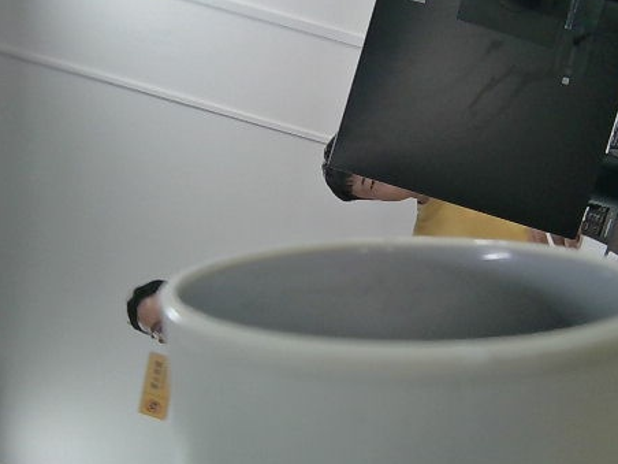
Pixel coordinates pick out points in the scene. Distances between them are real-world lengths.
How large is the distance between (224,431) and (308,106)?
102.75 inches

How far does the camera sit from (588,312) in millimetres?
137

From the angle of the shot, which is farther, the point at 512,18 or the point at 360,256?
the point at 512,18

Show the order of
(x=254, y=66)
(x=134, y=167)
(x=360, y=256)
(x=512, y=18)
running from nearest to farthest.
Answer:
(x=360, y=256) < (x=512, y=18) < (x=254, y=66) < (x=134, y=167)

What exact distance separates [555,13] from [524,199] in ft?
0.731

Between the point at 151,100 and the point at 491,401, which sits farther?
the point at 151,100

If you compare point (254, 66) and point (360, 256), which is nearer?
point (360, 256)

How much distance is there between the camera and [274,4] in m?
2.496

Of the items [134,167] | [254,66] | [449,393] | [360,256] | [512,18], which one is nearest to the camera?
[449,393]

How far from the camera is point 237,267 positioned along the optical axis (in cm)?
13.6

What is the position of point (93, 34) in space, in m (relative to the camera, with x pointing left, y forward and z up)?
(0.873, 2.622, 0.802)

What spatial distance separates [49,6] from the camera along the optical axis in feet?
8.519

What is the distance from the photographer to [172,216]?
2.897 m

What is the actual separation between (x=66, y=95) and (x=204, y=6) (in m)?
0.715

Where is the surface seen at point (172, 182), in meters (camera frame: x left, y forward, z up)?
(0.599, 2.836, 0.218)

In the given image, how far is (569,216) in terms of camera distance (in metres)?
0.747

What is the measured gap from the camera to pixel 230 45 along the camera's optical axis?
257.8cm

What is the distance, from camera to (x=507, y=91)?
0.736 metres

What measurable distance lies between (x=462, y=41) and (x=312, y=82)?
75.19 inches

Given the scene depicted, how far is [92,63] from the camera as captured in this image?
2668 millimetres

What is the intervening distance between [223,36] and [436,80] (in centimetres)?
198.9

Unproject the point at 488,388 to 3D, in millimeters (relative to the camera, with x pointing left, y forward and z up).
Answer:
(-22, 77, -19)

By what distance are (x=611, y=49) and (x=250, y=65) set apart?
2015 millimetres
